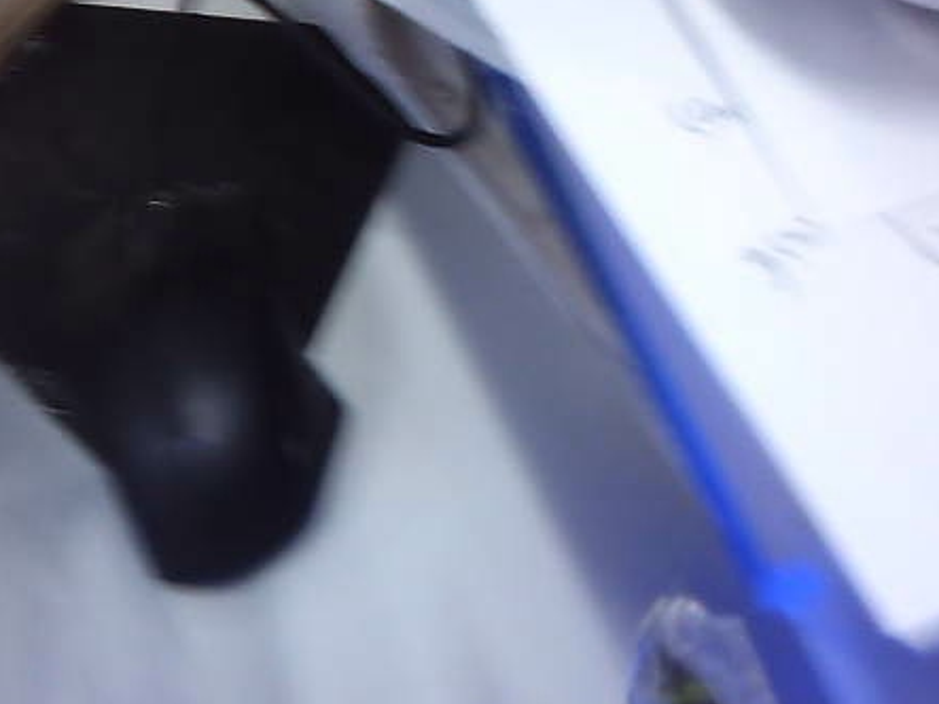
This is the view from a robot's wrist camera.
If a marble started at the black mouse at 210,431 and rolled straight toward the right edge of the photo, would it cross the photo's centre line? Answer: yes
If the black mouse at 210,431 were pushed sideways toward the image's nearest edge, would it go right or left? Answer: left
